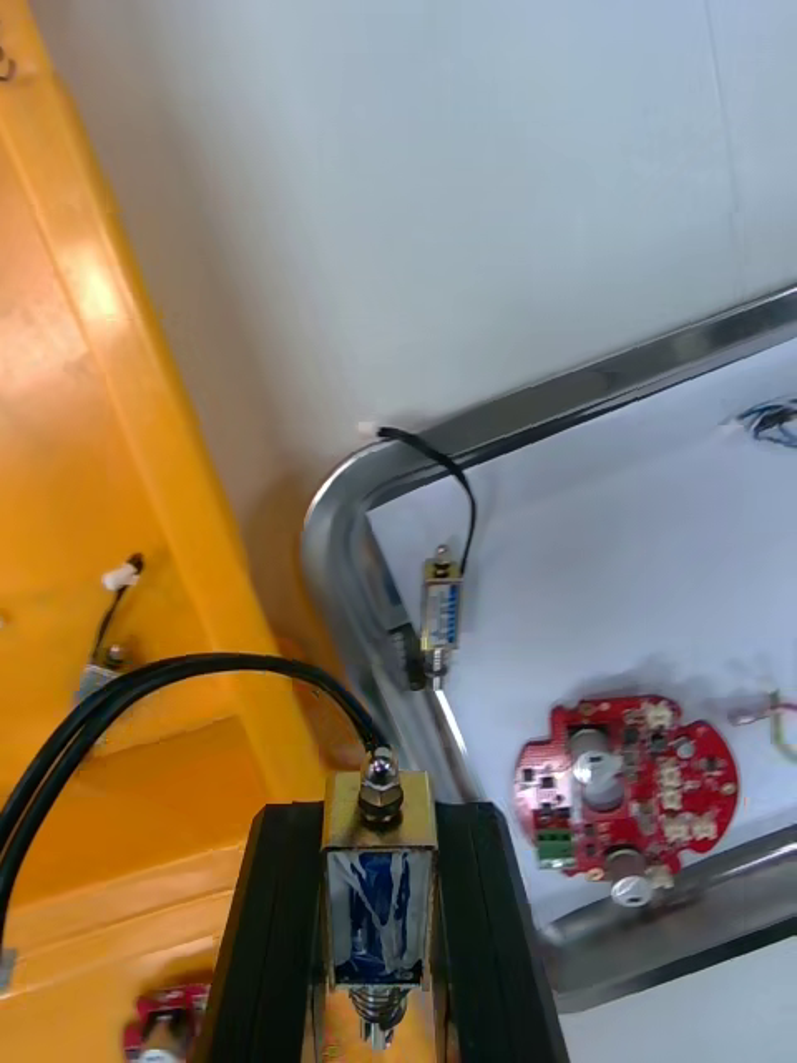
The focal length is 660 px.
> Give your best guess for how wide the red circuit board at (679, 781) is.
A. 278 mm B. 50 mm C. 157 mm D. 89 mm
D
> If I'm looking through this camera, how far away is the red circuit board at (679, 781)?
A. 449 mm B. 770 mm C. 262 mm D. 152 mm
C
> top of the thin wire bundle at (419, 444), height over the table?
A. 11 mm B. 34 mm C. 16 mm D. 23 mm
B
